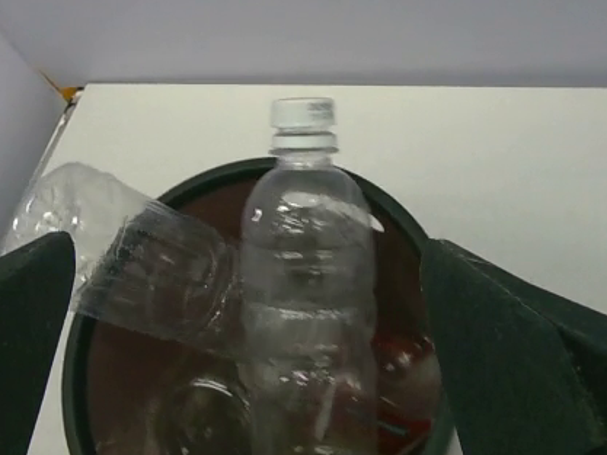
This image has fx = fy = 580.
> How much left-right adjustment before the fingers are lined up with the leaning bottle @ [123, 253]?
Left: 5.7 cm.
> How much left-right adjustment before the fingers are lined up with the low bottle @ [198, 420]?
Left: 3.0 cm.
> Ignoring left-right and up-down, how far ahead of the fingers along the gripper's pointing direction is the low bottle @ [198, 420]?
Approx. 1.7 cm.
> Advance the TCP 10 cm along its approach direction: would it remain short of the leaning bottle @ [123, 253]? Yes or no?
No.
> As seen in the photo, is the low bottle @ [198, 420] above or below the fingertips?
Below.
